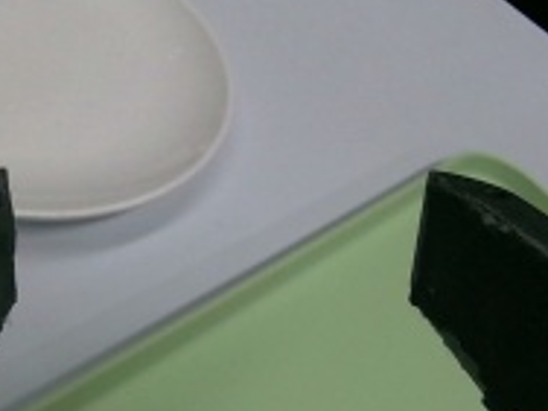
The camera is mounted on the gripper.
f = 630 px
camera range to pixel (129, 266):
0.25 metres
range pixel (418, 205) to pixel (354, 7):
0.18 metres
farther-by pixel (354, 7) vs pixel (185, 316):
0.22 metres
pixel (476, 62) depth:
0.48 metres
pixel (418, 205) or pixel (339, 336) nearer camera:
pixel (339, 336)
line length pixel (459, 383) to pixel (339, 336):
0.06 metres
